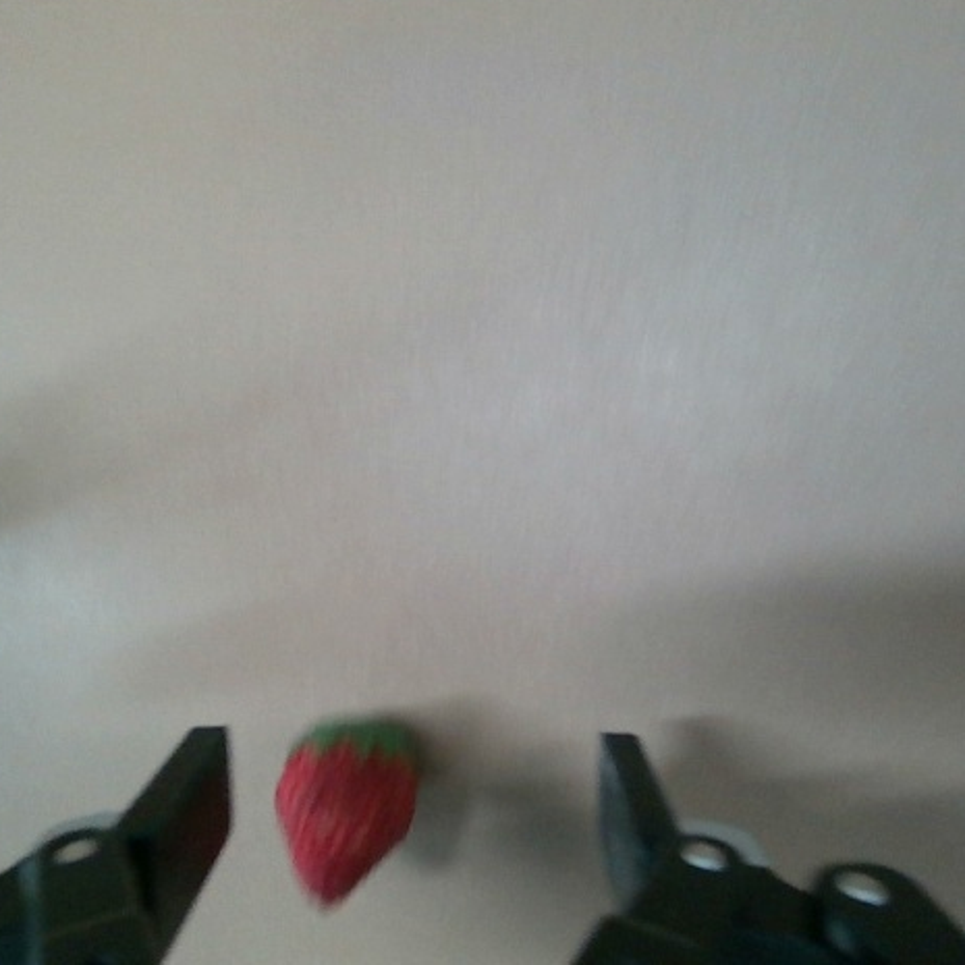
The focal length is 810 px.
Question: How broad is the strawberry at (345, 800)?
Answer: 3.8 cm.

Question: Compute the depth of the strawberry at (345, 800) in camera coordinates.
Answer: 18.4 cm.

